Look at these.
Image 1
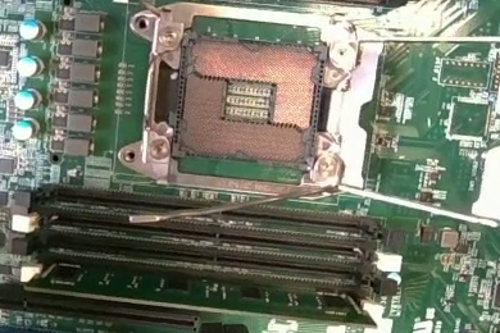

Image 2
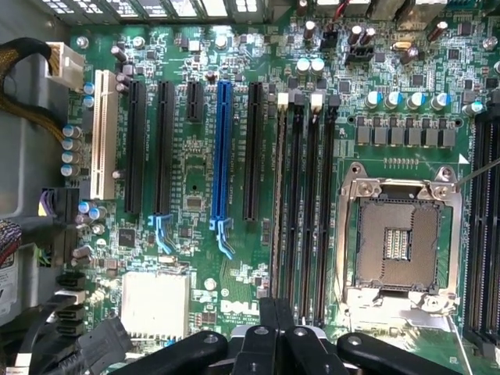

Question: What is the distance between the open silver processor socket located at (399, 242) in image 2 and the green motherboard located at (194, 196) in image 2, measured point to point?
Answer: 13.9cm.

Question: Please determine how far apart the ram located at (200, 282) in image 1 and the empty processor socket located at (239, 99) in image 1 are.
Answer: 7.9cm.

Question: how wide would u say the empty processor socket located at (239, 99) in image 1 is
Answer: 6.0cm.

